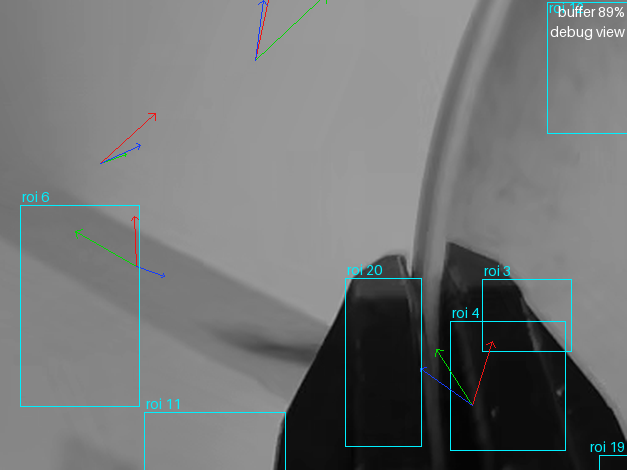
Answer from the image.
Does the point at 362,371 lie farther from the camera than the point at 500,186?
No.
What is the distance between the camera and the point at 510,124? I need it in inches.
Around 3.9 inches.
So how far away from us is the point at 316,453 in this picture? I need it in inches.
Roughly 2.5 inches from the viewpoint.
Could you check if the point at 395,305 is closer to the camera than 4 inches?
Yes.
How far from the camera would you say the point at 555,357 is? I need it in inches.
Its depth is about 2.7 inches.
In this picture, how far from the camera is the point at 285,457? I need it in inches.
About 2.5 inches from the camera.
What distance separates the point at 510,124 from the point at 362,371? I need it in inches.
I'd say 2.0 inches.
